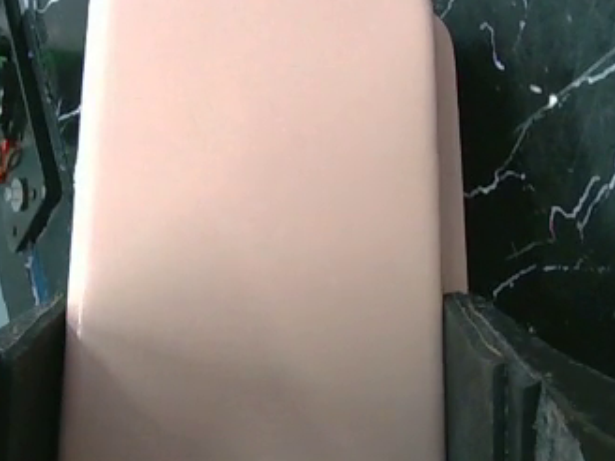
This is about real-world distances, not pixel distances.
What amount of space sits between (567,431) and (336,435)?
0.159 ft

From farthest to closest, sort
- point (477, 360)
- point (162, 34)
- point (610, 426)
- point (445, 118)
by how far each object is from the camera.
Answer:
point (445, 118) > point (162, 34) > point (477, 360) > point (610, 426)

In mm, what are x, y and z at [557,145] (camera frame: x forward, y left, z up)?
(165, -56, 19)

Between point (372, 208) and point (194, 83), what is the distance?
37 mm

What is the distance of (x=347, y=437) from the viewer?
117 mm

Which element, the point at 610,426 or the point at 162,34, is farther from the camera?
the point at 162,34

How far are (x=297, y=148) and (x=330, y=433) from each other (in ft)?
0.153

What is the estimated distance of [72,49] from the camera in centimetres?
37.6

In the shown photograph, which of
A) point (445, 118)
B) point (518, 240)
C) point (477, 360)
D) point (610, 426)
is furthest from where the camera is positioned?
point (518, 240)

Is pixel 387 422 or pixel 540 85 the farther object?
pixel 540 85

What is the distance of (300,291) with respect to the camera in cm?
12.0

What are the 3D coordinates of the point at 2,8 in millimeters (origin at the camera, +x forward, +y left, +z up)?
(442, 185, 135)

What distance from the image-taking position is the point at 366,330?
12.1 cm

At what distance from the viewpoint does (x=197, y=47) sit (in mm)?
126

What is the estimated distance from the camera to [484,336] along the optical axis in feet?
0.369

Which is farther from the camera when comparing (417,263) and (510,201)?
(510,201)

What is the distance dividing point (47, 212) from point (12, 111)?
7.1cm

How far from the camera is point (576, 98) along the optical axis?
6.34 inches

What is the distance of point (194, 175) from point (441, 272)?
0.148 ft

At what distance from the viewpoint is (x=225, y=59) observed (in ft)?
0.415

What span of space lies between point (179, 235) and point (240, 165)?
0.051 ft

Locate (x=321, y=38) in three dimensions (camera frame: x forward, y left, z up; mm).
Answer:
(129, -2, 34)

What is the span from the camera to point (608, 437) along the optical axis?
0.070m
